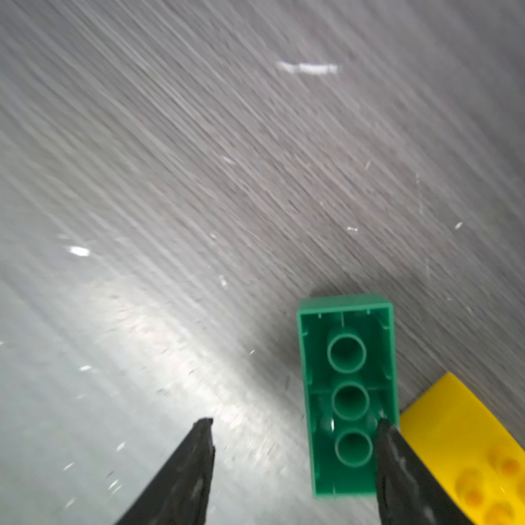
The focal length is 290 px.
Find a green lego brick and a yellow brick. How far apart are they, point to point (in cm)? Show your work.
Green lego brick: at (347, 337), depth ≈ 10.8 cm
Yellow brick: at (461, 442), depth ≈ 10.9 cm
Gap across the image ≈ 5.6 cm
Depth gap = 10.9 - 10.8 = 0.1 cm
Distance = sqrt(gap across the image^2 + depth gap^2) = sqrt(5.6^2 + 0.1^2) = 5.6 cm
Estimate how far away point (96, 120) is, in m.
0.119
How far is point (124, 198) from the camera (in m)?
0.121
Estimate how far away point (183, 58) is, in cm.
11.7
